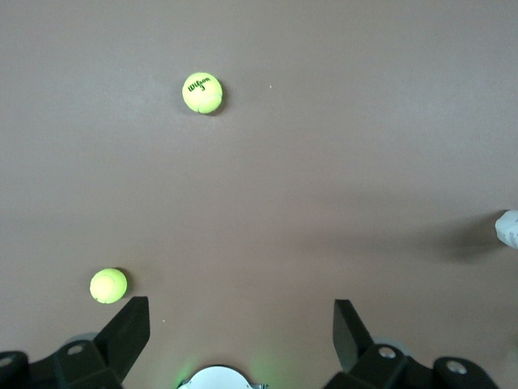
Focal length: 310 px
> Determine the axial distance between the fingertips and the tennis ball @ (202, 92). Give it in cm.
About 38.4 centimeters, forward only.
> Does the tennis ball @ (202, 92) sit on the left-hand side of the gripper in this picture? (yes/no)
yes
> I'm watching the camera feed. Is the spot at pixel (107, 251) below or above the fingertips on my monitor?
The spot at pixel (107, 251) appears above the fingertips in the frame.
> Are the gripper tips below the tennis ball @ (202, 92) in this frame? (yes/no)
Yes.
